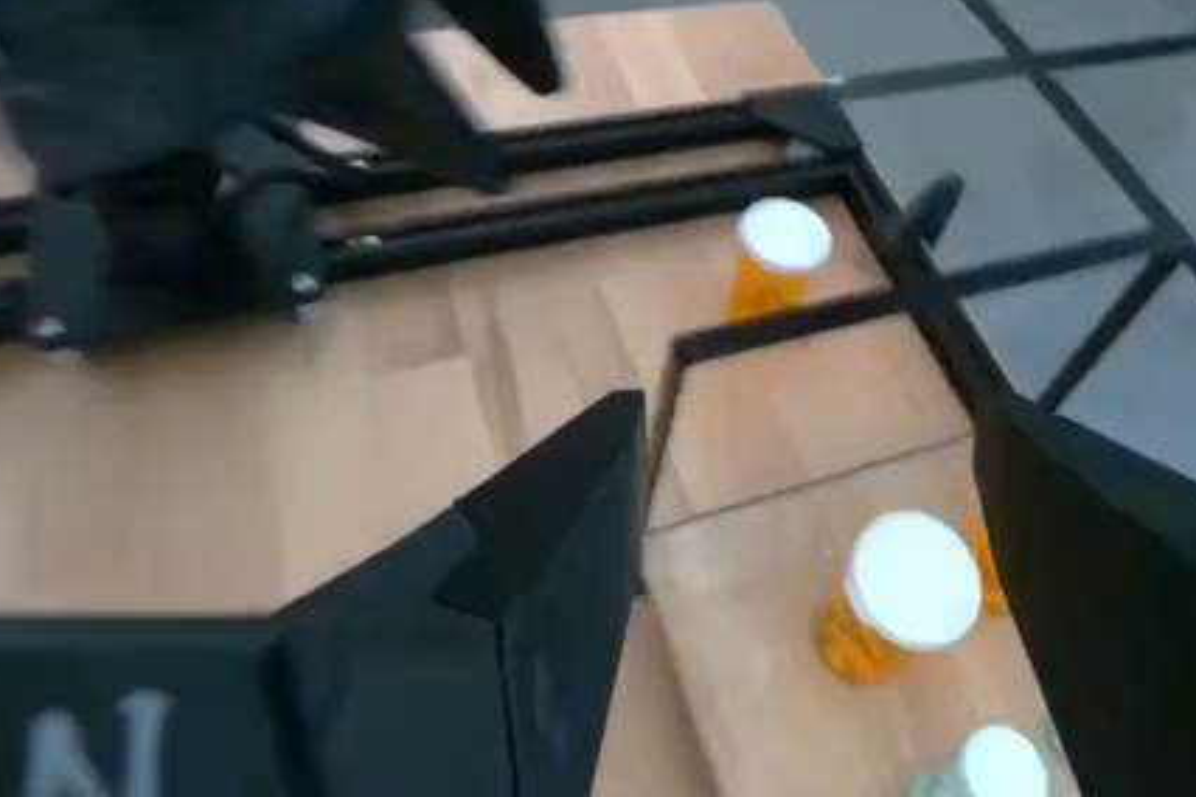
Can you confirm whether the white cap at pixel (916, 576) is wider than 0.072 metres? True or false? false
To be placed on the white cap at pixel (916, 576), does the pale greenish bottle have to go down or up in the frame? up
